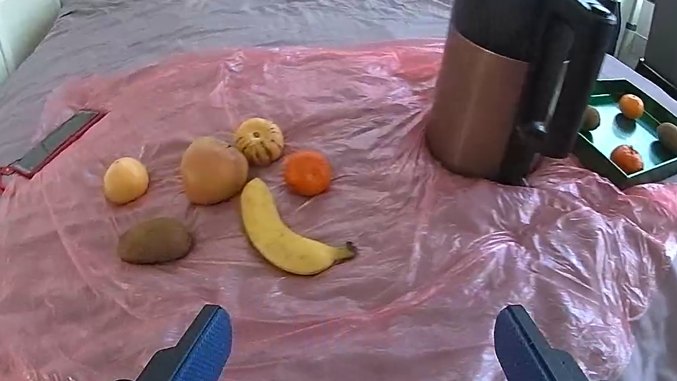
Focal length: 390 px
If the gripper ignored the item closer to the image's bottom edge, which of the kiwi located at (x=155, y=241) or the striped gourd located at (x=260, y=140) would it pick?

the striped gourd

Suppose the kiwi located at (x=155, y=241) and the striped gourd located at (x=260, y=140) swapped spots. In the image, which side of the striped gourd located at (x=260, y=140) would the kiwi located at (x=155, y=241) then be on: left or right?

right

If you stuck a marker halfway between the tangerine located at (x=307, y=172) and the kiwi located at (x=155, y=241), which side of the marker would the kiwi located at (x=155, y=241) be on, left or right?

left

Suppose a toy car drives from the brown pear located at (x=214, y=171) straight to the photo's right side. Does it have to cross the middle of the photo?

yes

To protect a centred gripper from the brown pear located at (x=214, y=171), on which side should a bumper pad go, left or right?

left

